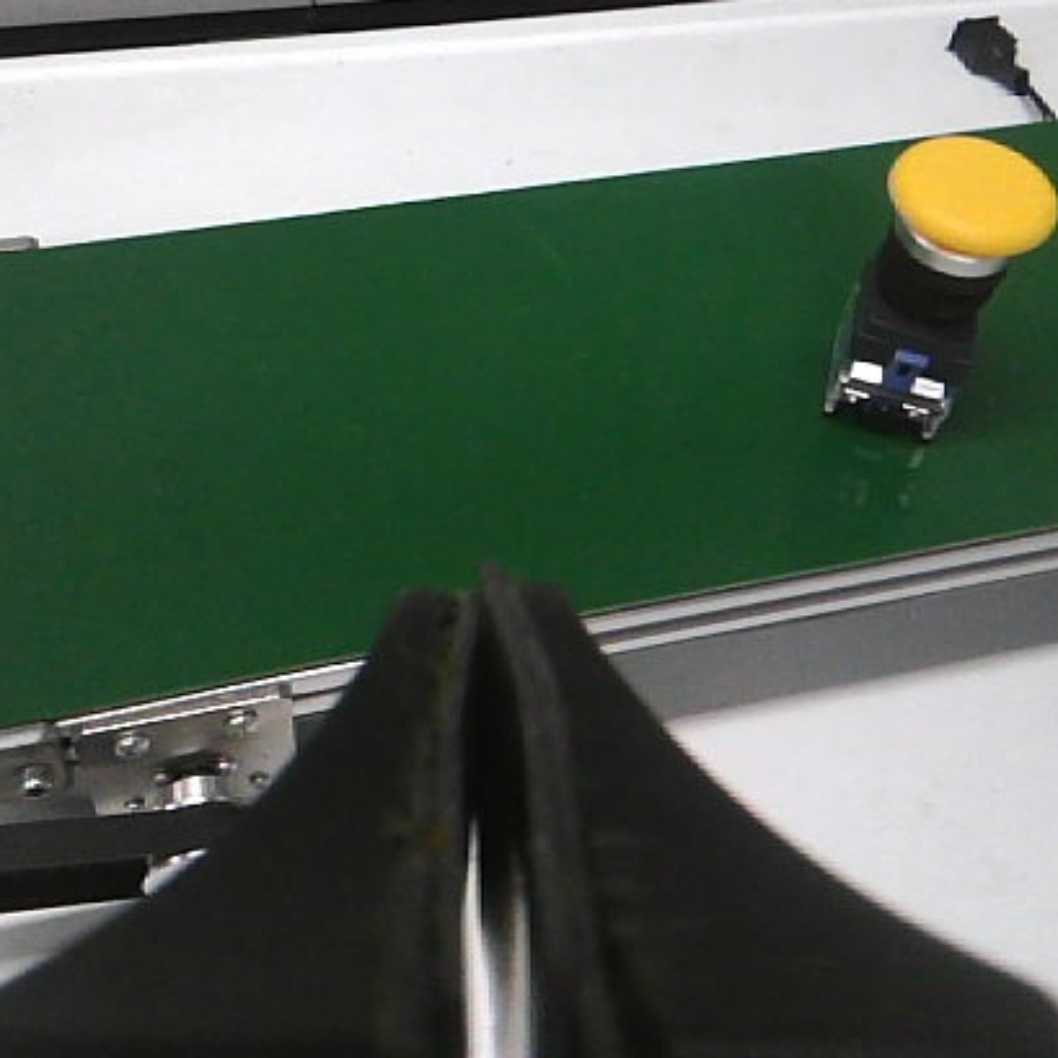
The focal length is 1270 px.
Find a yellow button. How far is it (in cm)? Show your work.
Position in the image: (971, 197)
Edge pixels: (891, 196), (1056, 196)
Apparent span = 1056 - 891 = 165 px
Real span ≈ 3.7 cm
Depth = focal length × real span / apparent span = 1270 × 3.7 / 165 = 28.5 cm
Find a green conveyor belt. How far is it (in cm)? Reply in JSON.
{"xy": [50, 482], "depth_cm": 32.1}
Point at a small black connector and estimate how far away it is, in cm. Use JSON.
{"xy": [981, 42], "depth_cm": 55.4}
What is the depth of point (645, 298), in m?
0.368
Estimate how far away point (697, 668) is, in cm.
33.5
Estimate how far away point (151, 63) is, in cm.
53.4
